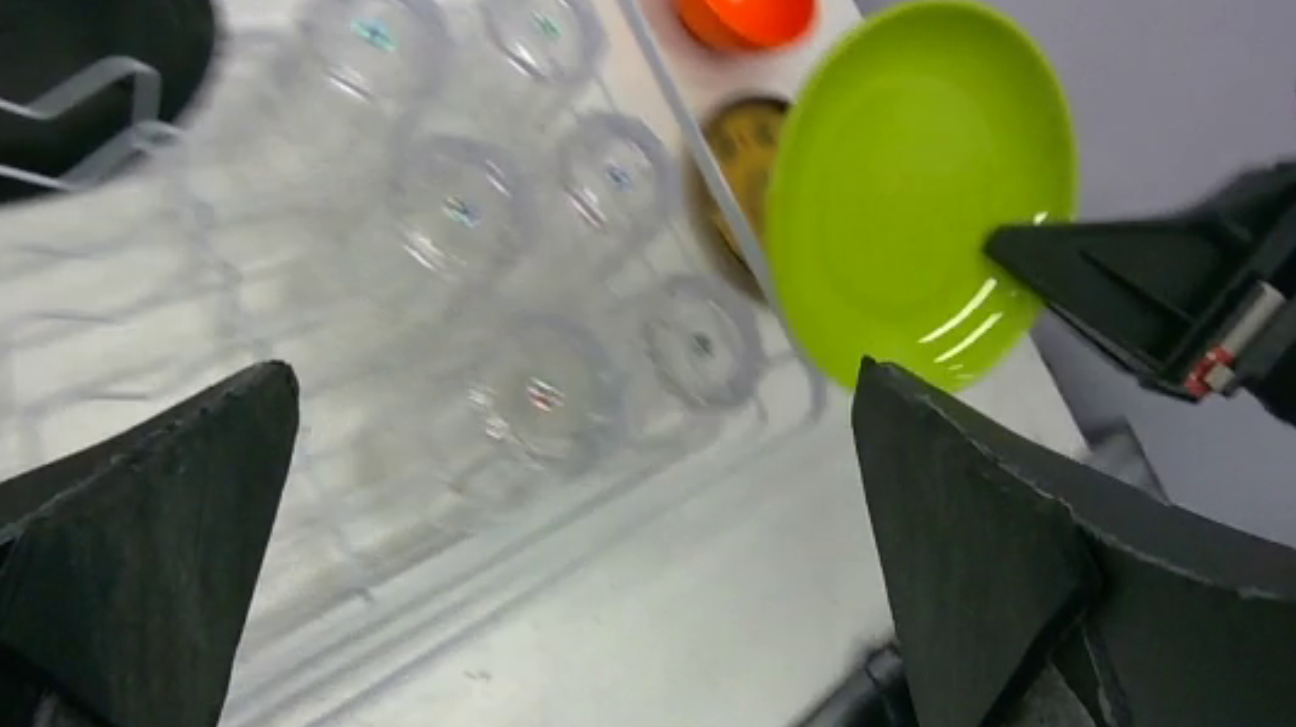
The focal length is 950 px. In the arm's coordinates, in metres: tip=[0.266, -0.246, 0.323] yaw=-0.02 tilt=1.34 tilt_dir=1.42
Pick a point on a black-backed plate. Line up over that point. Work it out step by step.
Black-backed plate: pixel (1, 1)
Where the gripper would land: (215, 629)
Gap right in the picture ≈ -0.123 m
Gap up in the picture ≈ 0.181 m
Picture right, in the arm's axes = (cos(yaw), sin(yaw)) = (cos(-0.02), sin(-0.02)) = (1.000, -0.020)
Picture up, in the arm's axes = (-sin(yaw), cos(yaw)) = (0.020, 1.000)
Move = gap right × picture right + gap up × picture up = -0.123 × (1.000, -0.020) + 0.181 × (0.020, 1.000) = (-0.119, 0.183) m
Goal = tip + move = (0.266, -0.246) + (-0.119, 0.183) = (0.147, -0.063) m
Distance to move = √((-0.119)² + 0.183²) = 0.218 m
Lined up before the move (within 0.02 m)? 0.218 ≥ 0.02, so no
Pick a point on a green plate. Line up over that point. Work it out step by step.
Green plate: pixel (930, 130)
Where the gripper would land: (215, 629)
Gap right in the picture ≈ 0.189 m
Gap up in the picture ≈ 0.168 m
Picture right, in the arm's axes = (cos(yaw), sin(yaw)) = (cos(-0.02), sin(-0.02)) = (1.000, -0.020)
Picture up, in the arm's axes = (-sin(yaw), cos(yaw)) = (0.020, 1.000)
Move = gap right × picture right + gap up × picture up = 0.189 × (1.000, -0.020) + 0.168 × (0.020, 1.000) = (0.192, 0.164) m
Goal = tip + move = (0.266, -0.246) + (0.192, 0.164) = (0.458, -0.082) m
Distance to move = √(0.192² + 0.164²) = 0.253 m
Lined up before the move (within 0.02 m)? 0.253 ≥ 0.02, so no
